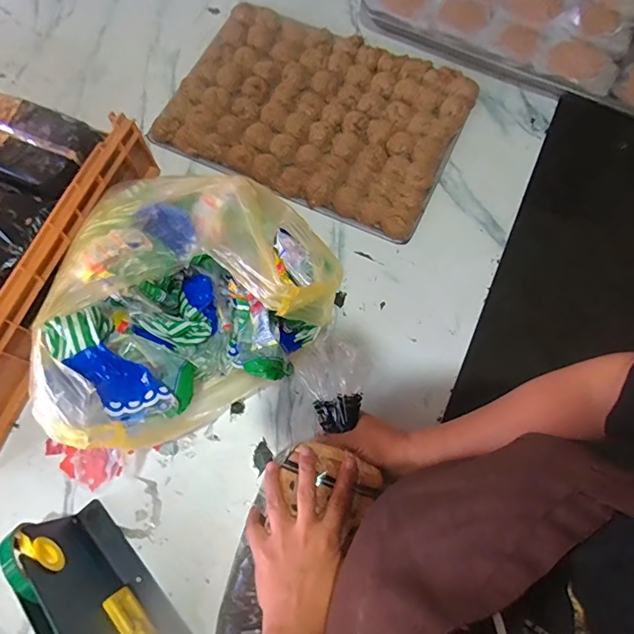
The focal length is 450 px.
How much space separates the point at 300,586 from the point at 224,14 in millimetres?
891

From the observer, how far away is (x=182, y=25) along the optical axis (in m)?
0.796

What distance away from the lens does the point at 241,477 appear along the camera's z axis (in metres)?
0.555

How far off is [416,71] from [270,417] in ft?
1.892

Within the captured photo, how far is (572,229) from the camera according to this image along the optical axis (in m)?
1.101

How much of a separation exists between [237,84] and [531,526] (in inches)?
28.76

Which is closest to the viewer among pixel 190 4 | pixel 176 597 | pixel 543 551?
pixel 543 551

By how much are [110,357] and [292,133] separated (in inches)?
17.39

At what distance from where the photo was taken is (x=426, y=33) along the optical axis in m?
0.741

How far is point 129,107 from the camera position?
0.751 metres

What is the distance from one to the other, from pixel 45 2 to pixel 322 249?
79.0 cm

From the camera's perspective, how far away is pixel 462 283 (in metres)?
0.638

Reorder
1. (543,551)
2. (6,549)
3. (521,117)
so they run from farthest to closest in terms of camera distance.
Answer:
1. (521,117)
2. (6,549)
3. (543,551)

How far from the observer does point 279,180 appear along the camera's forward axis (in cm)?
67.3

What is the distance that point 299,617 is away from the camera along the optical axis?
0.379 metres

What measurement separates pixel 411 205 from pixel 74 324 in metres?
0.467

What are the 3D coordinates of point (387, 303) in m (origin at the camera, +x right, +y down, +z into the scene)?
(0.098, -0.019, 0.622)

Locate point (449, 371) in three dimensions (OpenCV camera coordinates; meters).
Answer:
(0.174, 0.072, 0.589)

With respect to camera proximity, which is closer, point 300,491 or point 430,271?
point 300,491

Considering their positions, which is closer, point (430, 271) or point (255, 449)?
point (255, 449)

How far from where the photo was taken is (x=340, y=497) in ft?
1.442

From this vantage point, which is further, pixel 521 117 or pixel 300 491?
pixel 521 117

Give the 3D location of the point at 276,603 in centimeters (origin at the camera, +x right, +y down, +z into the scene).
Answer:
(-3.6, 25.4, 39.5)
